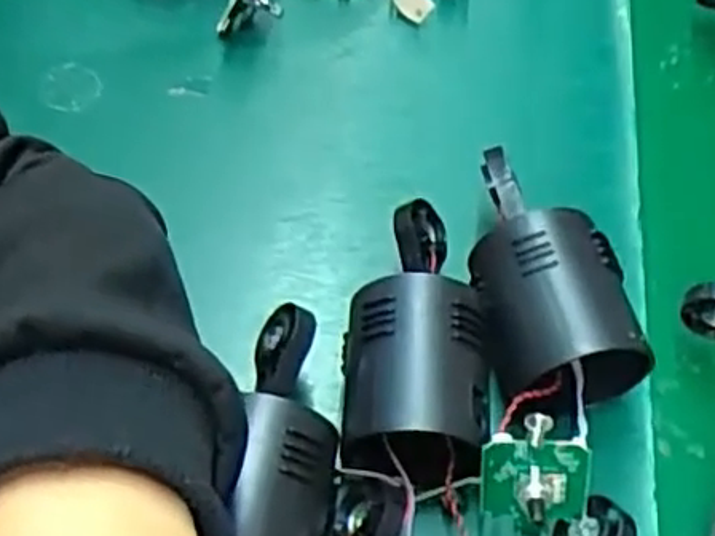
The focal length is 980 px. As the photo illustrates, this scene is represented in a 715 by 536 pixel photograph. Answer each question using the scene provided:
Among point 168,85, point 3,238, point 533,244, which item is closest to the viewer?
point 3,238

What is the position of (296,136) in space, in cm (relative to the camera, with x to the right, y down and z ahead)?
(-2.9, -6.2, 46.2)

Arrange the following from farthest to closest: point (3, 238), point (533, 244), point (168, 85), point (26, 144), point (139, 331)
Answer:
1. point (168, 85)
2. point (533, 244)
3. point (26, 144)
4. point (3, 238)
5. point (139, 331)

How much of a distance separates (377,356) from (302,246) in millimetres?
90

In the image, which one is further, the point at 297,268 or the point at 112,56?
the point at 112,56

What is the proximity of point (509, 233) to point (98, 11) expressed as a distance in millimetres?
252

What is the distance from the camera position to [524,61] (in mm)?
514

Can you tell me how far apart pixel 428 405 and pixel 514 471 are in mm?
37

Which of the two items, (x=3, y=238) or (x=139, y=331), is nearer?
(x=139, y=331)

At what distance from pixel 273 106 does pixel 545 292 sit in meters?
0.175

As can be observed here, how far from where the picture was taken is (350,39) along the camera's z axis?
50.5 centimetres

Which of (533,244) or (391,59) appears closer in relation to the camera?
(533,244)

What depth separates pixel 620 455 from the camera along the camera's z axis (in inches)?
15.37

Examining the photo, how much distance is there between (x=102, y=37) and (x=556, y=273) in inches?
10.20

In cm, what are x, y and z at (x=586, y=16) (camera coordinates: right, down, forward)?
(12.2, -13.5, 52.9)

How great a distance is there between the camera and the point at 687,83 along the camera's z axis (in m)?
0.571

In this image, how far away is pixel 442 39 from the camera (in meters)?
0.513

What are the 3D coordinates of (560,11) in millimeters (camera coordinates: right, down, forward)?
(110, -139, 534)

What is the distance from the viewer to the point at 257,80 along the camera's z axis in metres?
0.482

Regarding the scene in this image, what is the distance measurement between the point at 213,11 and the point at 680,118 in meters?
0.285

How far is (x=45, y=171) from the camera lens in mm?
329

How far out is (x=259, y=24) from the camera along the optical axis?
0.493m

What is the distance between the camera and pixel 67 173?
33.1 cm
